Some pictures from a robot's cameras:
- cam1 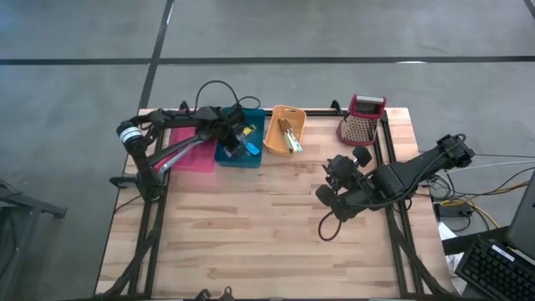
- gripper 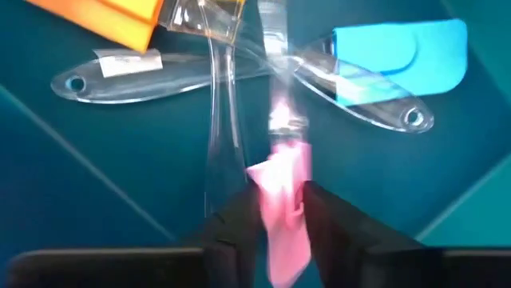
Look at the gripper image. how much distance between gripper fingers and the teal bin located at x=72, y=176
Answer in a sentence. The teal bin located at x=72, y=176 sits 3.5 inches from the gripper's fingertips.
